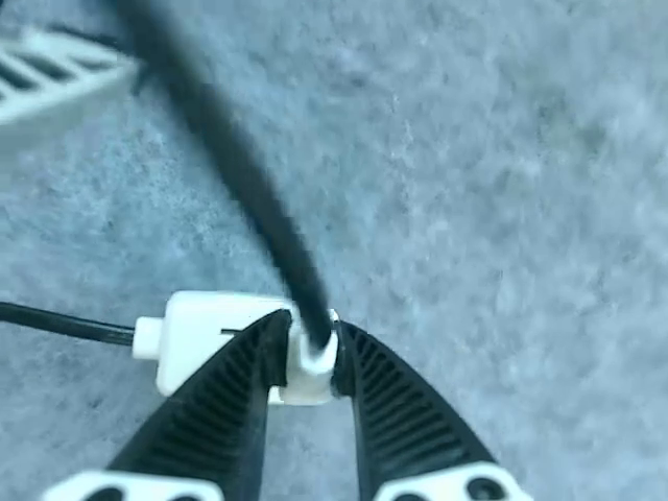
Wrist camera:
Pixel (37, 418) appears at a camera distance of 151 millimetres.
The estimated depth of pixel (413, 430) from the camera is 90 millimetres.
The actual distance between pixel (37, 418) and pixel (413, 430) is close to 129 millimetres.
